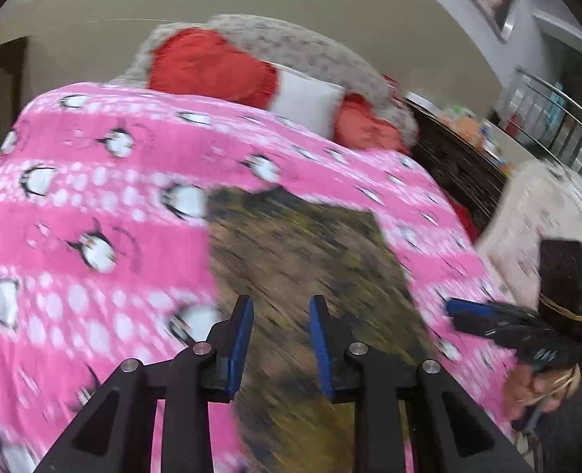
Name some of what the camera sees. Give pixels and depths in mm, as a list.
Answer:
- pink penguin blanket (84, 195): 184 mm

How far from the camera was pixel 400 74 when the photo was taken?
1.16 meters

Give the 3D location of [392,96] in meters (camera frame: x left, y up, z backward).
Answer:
(-0.512, 0.703, -1.013)

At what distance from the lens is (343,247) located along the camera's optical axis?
0.909 ft

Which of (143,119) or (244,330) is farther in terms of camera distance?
(143,119)

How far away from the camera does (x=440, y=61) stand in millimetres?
1091

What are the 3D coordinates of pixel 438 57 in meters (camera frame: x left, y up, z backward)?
(-0.982, 1.175, -1.069)

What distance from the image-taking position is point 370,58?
41.71 inches

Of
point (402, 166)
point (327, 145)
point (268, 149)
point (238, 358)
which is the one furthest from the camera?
point (402, 166)

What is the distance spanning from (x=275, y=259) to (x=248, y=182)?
11.9 cm

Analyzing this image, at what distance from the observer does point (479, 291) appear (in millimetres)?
398

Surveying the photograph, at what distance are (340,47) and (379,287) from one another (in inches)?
41.54

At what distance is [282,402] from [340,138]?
0.94 m

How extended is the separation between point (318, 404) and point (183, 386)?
0.408 feet

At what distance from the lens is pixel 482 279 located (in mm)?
425

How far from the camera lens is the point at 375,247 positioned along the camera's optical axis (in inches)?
11.67

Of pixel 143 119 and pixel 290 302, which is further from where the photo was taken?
pixel 143 119

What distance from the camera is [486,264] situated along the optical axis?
0.62 meters
